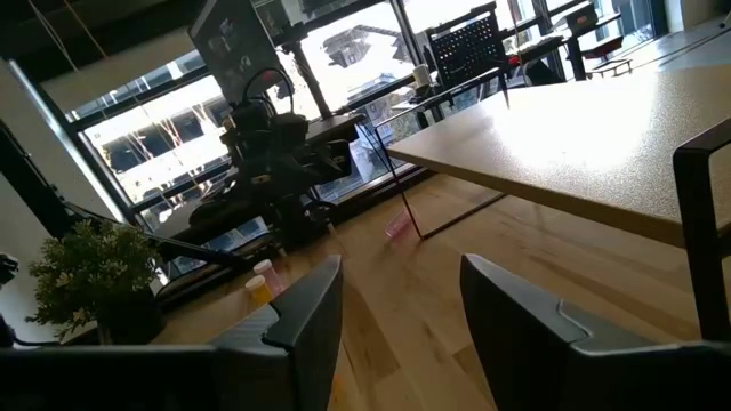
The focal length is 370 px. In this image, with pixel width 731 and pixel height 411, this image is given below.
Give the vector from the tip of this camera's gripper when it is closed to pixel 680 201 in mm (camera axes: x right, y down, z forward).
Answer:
(101, -20, 24)

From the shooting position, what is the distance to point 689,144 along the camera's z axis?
0.126 metres

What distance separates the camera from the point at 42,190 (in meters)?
0.611

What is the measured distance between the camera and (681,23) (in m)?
4.061

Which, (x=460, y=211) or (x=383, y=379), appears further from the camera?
(x=460, y=211)

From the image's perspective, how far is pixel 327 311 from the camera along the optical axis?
0.079 m

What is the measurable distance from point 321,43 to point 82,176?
2282 millimetres

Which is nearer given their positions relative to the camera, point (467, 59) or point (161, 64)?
point (467, 59)

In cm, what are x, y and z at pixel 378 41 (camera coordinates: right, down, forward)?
(5.8, -152.2, 342.4)

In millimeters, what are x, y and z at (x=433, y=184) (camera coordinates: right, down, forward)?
(124, -44, 751)

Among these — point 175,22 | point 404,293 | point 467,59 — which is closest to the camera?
point 404,293

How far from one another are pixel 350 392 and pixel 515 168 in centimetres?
24.2

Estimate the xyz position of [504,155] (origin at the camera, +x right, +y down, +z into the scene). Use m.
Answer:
(0.103, -0.039, 0.289)

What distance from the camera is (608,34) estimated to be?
3716mm

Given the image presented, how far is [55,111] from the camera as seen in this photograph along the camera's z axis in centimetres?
293.2

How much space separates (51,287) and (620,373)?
0.698 meters

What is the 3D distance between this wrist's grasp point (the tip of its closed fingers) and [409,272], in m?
0.379

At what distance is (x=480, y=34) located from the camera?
2.334 meters

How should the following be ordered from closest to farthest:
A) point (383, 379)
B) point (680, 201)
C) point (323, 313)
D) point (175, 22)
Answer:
1. point (323, 313)
2. point (680, 201)
3. point (383, 379)
4. point (175, 22)

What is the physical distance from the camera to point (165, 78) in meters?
3.126

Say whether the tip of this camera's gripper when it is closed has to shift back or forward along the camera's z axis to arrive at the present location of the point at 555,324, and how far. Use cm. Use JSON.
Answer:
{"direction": "back", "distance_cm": 4.4}

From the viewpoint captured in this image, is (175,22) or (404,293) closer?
(404,293)

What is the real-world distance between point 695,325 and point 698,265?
179 mm

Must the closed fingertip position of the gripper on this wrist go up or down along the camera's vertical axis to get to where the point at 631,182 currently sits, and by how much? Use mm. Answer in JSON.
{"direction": "up", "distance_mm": 30}

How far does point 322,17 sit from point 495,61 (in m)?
1.718

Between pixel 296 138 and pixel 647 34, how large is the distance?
5.068m

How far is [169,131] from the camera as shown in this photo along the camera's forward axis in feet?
10.673
